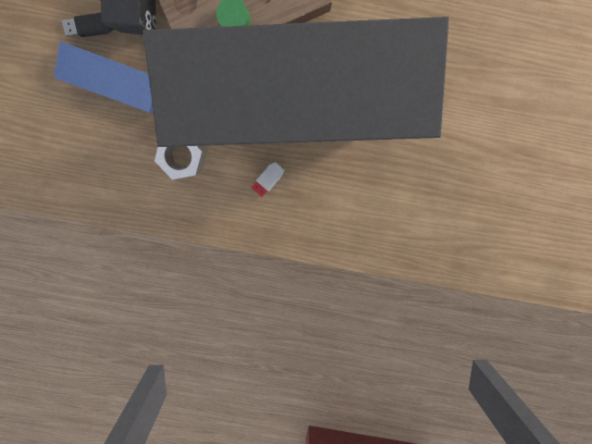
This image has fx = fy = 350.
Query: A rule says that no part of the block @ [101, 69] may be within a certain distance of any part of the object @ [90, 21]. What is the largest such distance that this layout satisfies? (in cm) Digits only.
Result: 0.7
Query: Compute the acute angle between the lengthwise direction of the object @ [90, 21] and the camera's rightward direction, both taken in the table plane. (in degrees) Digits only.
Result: 6
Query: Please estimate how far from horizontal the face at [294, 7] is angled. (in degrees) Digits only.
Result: 0
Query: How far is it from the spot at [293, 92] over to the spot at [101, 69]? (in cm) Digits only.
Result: 23.8
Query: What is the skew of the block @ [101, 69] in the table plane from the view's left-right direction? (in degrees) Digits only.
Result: 20
